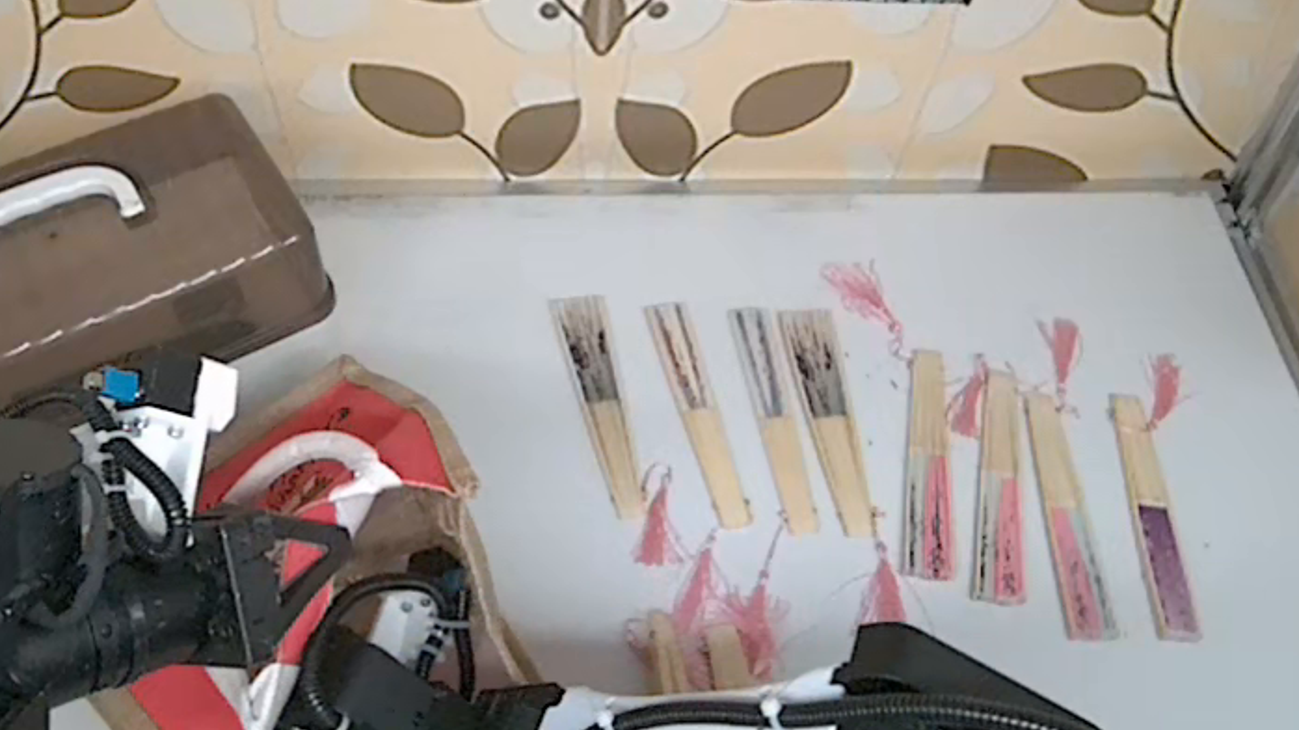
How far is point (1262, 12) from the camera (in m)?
1.105
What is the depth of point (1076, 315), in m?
1.130
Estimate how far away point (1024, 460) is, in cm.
103.7
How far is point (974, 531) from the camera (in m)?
0.998
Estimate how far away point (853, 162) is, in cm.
123.9
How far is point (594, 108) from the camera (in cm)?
119.8
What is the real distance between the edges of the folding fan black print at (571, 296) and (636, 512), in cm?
19.4
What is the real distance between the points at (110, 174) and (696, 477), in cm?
47.8
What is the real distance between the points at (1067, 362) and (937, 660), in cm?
62.9
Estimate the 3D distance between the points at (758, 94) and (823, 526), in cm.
38.8
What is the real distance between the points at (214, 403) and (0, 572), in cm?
14.6
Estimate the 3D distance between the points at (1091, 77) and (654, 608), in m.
0.603
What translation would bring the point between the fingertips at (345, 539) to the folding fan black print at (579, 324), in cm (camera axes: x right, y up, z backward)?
13.9, 11.0, -42.5
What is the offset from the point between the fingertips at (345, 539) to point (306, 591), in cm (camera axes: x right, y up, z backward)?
-1.5, -2.1, 3.1
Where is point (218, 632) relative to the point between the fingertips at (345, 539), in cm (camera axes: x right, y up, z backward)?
-4.5, -2.7, 9.0
